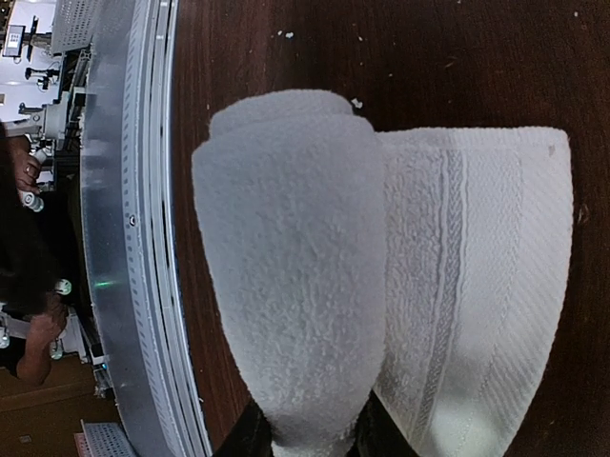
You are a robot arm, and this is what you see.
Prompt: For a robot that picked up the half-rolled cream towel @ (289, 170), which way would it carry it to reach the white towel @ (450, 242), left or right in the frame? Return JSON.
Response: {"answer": "right"}

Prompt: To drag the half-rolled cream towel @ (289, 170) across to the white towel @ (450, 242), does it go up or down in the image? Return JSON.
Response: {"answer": "down"}

